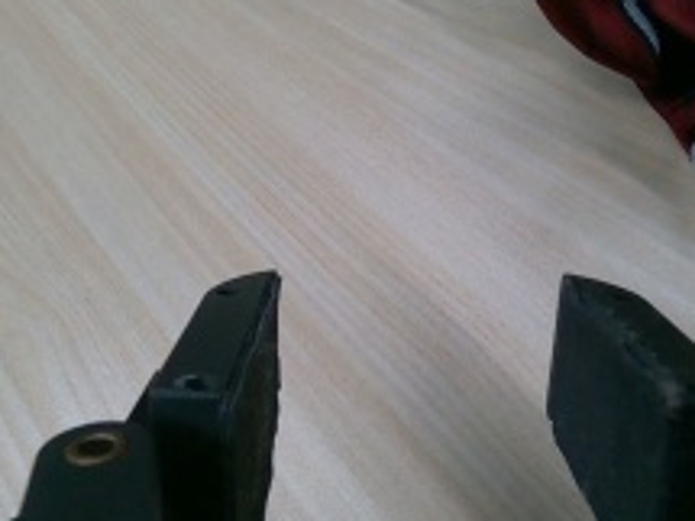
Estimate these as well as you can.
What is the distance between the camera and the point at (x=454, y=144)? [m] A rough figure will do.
0.18 meters or so.
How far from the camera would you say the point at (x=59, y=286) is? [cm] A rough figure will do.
The depth is 19 centimeters.
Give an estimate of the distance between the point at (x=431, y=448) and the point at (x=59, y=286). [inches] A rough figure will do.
The distance is about 4 inches.
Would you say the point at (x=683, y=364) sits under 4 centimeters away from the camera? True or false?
false
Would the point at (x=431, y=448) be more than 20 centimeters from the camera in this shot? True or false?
false
